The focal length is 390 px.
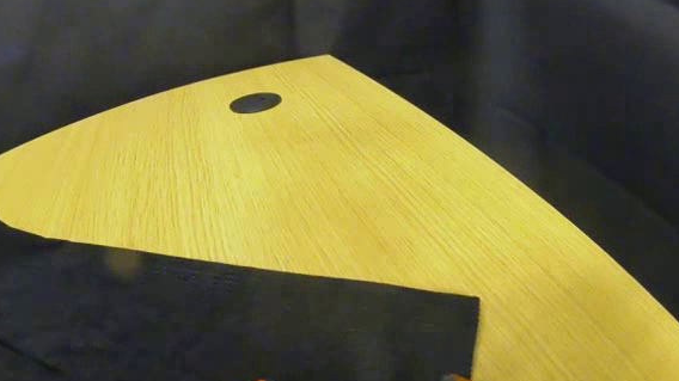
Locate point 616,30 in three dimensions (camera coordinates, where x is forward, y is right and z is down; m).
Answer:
(0.406, 0.369, -0.278)

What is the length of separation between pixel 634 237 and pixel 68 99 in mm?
914

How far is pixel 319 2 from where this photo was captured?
1.884 ft

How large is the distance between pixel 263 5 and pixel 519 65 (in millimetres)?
416

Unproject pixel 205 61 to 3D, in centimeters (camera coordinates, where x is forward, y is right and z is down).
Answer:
(56.5, -20.6, -23.7)

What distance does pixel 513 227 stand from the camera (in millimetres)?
232

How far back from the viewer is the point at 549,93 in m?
0.553

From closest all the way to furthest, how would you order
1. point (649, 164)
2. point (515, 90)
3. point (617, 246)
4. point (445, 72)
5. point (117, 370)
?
point (117, 370), point (649, 164), point (617, 246), point (515, 90), point (445, 72)

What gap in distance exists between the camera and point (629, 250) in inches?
19.67

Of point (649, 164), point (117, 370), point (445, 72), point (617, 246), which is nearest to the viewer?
point (117, 370)

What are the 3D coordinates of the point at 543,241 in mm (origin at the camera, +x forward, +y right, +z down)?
(218, 125, 31)

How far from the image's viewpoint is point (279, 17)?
1.854ft

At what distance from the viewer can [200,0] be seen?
1.657 ft

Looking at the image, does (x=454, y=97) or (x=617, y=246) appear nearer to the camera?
(x=617, y=246)

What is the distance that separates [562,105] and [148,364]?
0.637 m

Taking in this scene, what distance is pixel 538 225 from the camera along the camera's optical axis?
232 millimetres

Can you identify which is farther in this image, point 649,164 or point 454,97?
point 454,97

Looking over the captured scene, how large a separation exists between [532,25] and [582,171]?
0.906 feet

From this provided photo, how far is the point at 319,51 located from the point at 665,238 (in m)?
0.631

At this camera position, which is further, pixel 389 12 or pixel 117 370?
pixel 389 12

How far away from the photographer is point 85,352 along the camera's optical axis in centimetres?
16.5

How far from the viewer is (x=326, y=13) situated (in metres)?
0.590

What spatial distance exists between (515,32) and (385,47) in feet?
0.741
